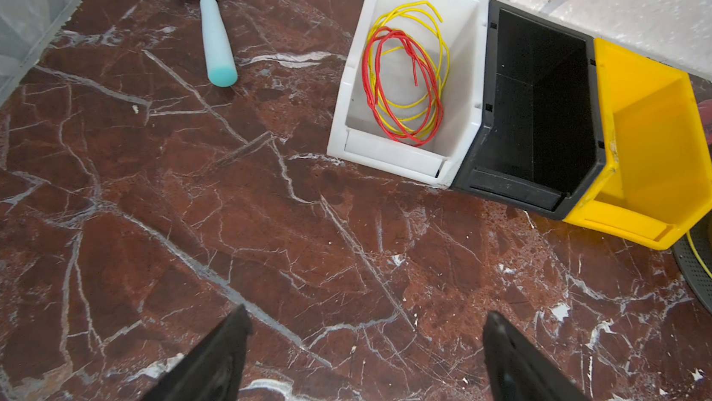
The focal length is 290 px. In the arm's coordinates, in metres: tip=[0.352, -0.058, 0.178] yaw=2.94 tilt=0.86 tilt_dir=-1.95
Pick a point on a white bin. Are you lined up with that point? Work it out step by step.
White bin: pixel (392, 158)
Where the gripper would land, going straight down: (321, 304)
Error right in the image ≈ 0.056 m
Error up in the image ≈ 0.115 m
Image right, in the arm's axes = (cos(yaw), sin(yaw)) = (cos(2.94), sin(2.94)) = (-0.980, 0.200)
Image up, in the arm's axes = (-sin(yaw), cos(yaw)) = (-0.200, -0.980)
Move = error right × image right + error up × image up = 0.056 × (-0.980, 0.200) + 0.115 × (-0.200, -0.980) = (-0.078, -0.102) m
New position = tip + move = (0.352, -0.058) + (-0.078, -0.102) = (0.274, -0.160) m
Distance to move = √((-0.078)² + (-0.102)²) = 0.128 m
Lined up (within 0.02 m)? 0.128 ≥ 0.02, so no
